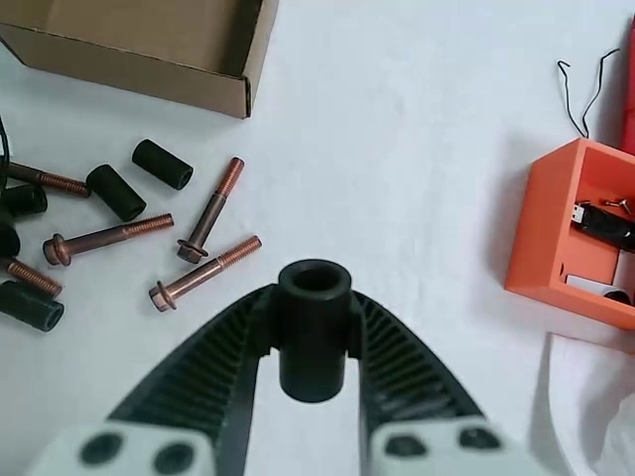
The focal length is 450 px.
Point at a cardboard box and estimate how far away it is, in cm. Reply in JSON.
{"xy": [190, 52], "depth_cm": 30.8}
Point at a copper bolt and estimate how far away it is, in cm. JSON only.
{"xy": [58, 248], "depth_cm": 26.3}
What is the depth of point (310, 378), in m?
0.132
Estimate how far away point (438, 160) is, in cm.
32.2
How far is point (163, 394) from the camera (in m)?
0.089
